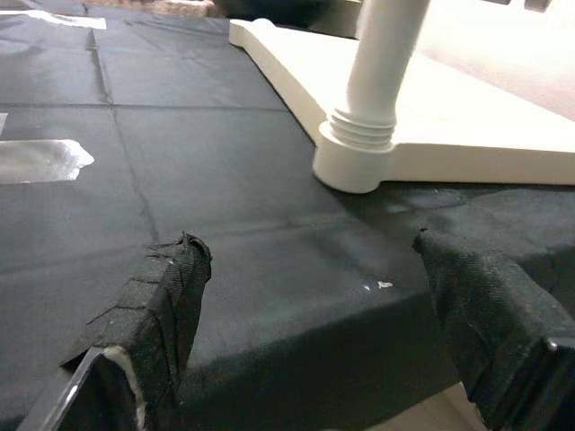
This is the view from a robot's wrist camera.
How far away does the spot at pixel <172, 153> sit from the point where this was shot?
0.274 m.

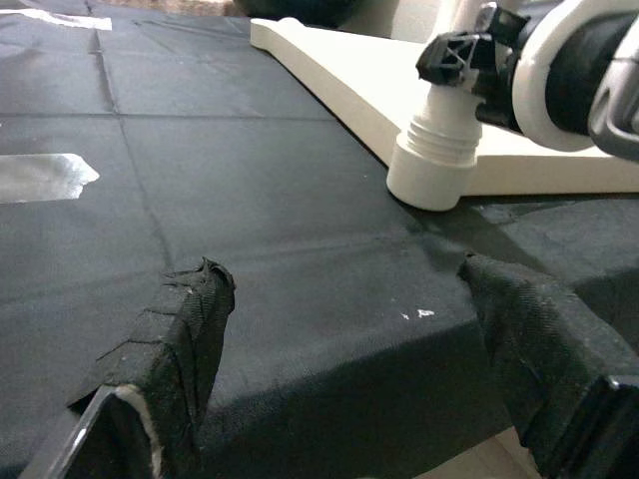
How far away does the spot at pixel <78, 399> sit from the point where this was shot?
0.058 m.

